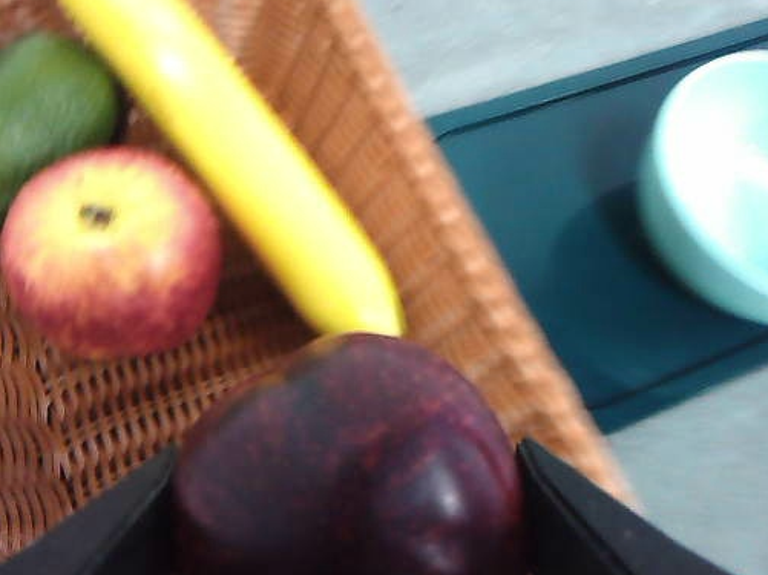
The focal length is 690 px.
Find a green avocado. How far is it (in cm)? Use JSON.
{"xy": [19, 120], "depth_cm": 24.5}
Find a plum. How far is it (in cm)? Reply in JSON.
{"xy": [351, 500], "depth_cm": 9.2}
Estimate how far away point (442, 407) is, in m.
0.10
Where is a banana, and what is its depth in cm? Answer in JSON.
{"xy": [227, 155], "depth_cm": 25.8}
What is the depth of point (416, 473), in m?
0.09
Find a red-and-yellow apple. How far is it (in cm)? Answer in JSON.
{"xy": [114, 250], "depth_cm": 21.4}
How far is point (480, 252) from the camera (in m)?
0.24
